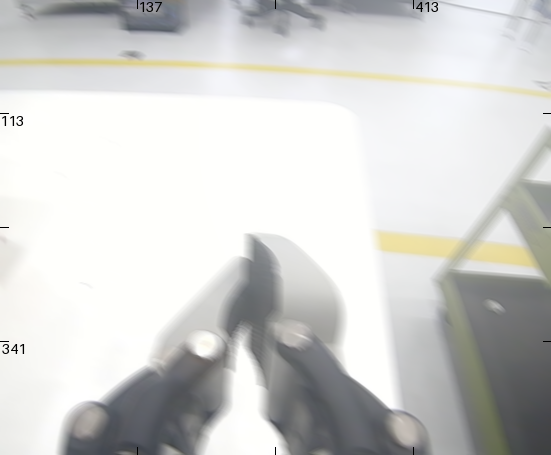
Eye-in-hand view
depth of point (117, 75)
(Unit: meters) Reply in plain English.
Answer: I'd say 2.1 m.
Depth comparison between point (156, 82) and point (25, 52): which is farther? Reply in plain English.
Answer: I think point (25, 52).
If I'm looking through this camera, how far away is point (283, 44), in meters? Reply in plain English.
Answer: Approximately 2.5 m.
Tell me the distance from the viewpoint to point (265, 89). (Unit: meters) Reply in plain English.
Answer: 2.0 m.
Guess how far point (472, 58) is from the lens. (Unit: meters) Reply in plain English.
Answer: Roughly 2.5 m.
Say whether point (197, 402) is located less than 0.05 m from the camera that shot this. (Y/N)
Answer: N.
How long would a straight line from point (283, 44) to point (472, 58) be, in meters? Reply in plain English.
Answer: Looks like 1.4 m.
